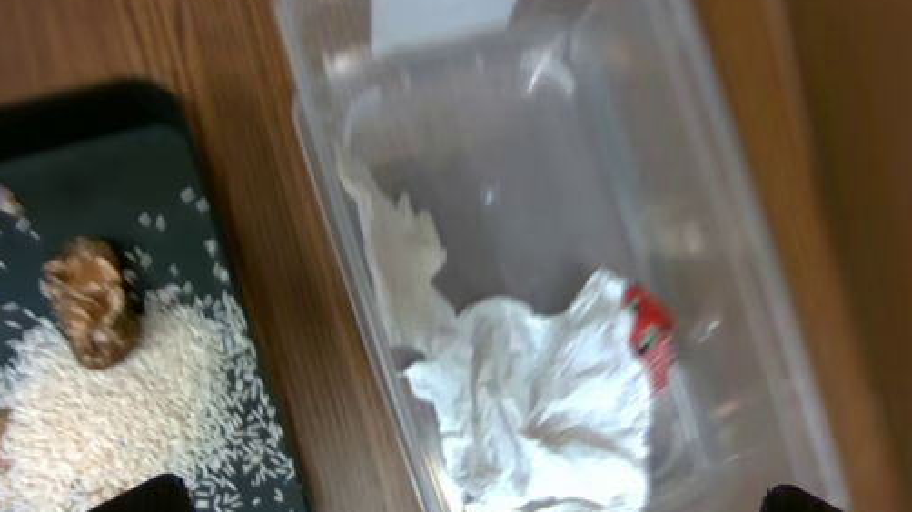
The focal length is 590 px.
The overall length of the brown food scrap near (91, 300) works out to 0.065 m.
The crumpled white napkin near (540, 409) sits 0.323 m from the camera.
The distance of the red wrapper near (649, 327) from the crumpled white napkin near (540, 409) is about 0.074 m.
